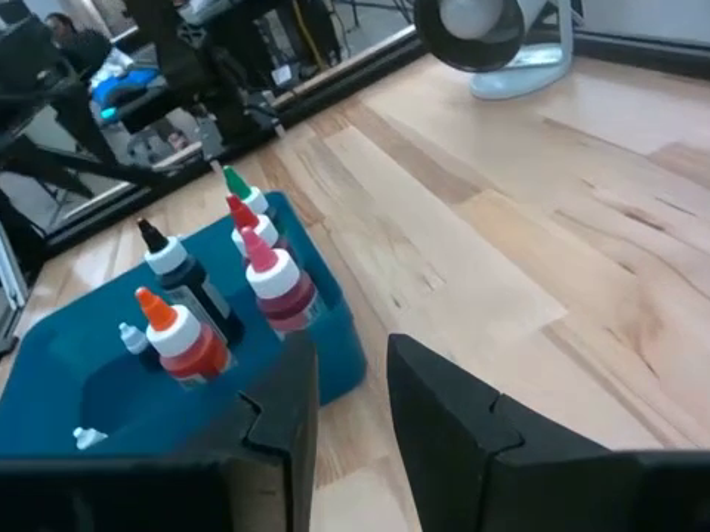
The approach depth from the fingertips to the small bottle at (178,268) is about 22 centimetres.
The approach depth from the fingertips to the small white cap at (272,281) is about 14 centimetres.
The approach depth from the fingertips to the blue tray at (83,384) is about 26 centimetres.
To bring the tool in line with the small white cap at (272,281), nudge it left.
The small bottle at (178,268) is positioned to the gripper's left.
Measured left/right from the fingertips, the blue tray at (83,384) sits 21 centimetres left.
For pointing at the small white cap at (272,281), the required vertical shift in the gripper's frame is down.
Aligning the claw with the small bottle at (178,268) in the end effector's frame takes 10 centimetres left and 6 centimetres down.
